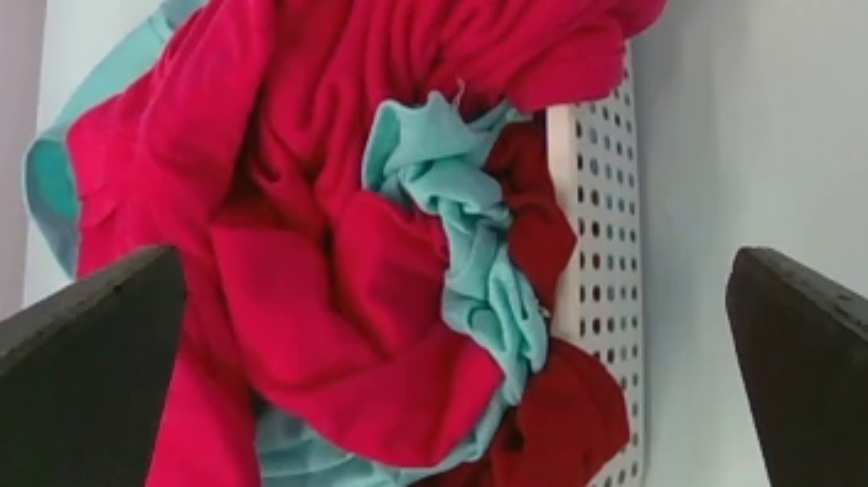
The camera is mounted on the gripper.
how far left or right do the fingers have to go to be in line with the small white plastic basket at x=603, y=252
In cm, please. right by 5.3 centimeters
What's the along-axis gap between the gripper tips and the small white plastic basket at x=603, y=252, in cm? 11.3 centimeters
